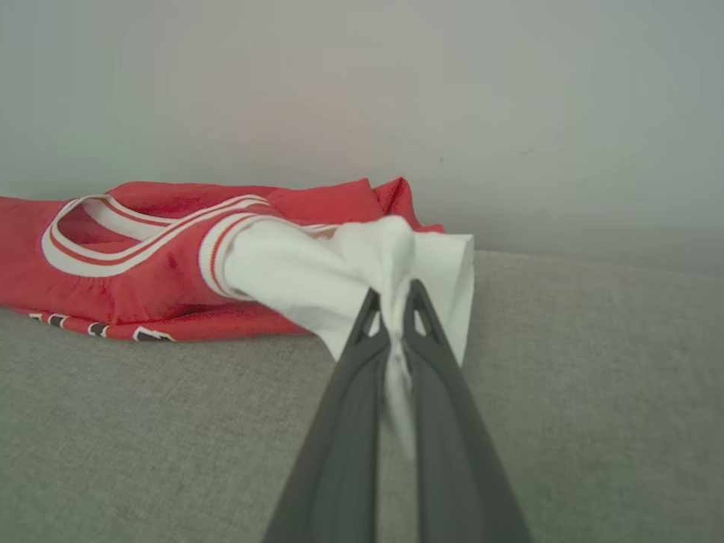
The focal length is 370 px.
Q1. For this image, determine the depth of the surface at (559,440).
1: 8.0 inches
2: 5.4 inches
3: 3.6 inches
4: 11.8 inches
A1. 2

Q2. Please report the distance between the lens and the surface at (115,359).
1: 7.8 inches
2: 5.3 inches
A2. 1

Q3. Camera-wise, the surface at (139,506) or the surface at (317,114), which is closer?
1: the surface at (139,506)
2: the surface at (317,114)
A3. 1

